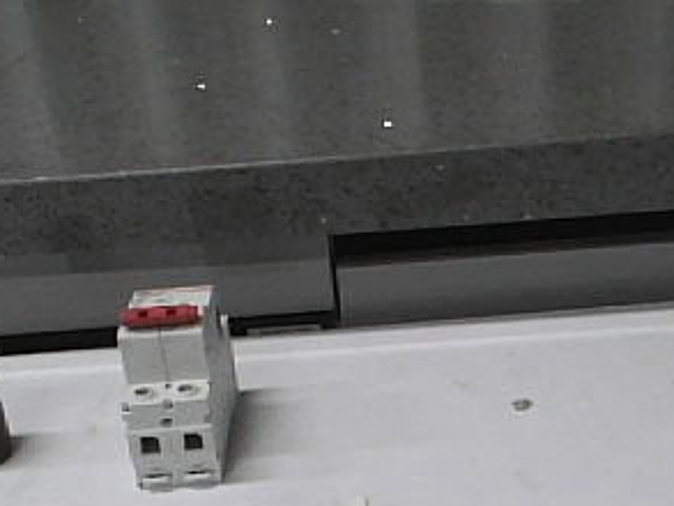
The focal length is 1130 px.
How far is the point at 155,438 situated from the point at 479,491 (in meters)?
0.134

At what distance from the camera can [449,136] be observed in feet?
1.871

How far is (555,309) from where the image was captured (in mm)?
594

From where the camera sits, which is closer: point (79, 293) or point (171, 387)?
point (171, 387)

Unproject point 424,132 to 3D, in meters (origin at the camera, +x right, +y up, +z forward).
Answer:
(0.044, 0.061, 0.578)

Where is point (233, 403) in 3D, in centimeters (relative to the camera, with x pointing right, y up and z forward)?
(-4.8, -6.9, 51.7)

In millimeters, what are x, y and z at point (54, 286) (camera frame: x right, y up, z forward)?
(-145, -17, 584)

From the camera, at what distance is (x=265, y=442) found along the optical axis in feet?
1.643

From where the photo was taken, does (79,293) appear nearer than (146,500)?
No

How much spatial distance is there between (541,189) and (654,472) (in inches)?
6.36

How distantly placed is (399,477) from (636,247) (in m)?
0.196

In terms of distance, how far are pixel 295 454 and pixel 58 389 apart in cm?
14.3

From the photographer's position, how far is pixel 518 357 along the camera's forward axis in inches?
21.64

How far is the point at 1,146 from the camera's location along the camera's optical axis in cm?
61.8

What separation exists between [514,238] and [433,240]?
4.2cm

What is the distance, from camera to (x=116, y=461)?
1.636 ft

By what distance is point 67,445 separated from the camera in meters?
0.515

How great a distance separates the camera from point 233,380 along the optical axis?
0.521 meters

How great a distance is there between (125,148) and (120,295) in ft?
0.250

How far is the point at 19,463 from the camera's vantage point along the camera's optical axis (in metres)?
0.504
